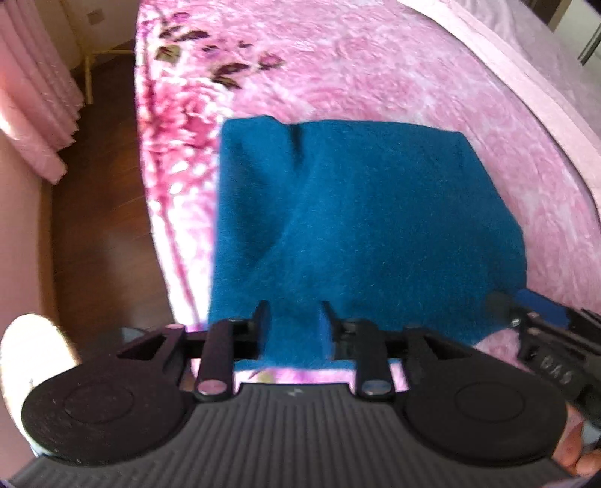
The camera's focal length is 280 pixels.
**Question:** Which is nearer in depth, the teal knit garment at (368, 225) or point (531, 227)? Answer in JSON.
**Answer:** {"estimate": "teal knit garment at (368, 225)"}

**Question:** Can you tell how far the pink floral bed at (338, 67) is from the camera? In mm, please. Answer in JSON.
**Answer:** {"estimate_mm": 373}

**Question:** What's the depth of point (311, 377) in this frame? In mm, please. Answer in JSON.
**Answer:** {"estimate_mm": 212}

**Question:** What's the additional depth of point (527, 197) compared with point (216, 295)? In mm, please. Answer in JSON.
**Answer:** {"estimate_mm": 121}

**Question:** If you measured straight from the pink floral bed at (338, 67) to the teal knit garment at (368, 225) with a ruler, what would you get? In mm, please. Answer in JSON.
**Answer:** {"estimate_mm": 297}

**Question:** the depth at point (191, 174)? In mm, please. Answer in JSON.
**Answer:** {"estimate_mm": 283}

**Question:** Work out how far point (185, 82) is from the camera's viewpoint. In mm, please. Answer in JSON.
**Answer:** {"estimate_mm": 327}

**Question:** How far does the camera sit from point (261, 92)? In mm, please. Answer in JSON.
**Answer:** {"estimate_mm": 333}

